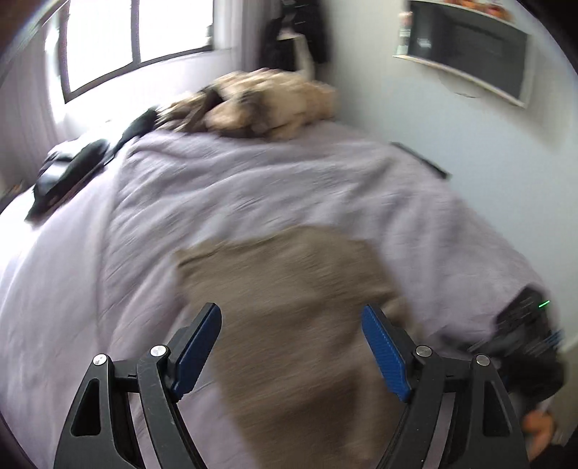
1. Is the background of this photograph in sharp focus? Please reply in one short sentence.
No, the background appears blurred.
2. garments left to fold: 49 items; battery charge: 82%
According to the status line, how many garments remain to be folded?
49 items
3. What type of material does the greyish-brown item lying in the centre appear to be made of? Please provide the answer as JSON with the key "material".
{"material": "fabric"}
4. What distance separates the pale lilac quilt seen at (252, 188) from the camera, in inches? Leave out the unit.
14.1
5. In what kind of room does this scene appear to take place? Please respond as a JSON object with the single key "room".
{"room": "bedroom"}
